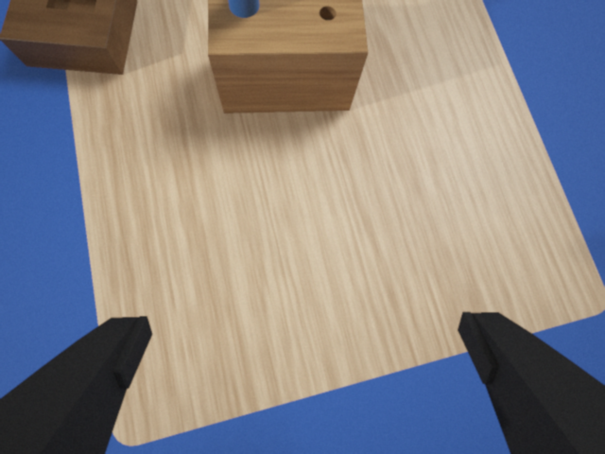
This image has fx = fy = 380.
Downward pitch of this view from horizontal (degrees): 76
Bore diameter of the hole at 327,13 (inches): 0.4
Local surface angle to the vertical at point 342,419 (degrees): 90
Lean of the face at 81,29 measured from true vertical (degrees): 90
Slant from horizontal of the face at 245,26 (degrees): 0
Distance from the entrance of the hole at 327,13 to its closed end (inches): 0.3
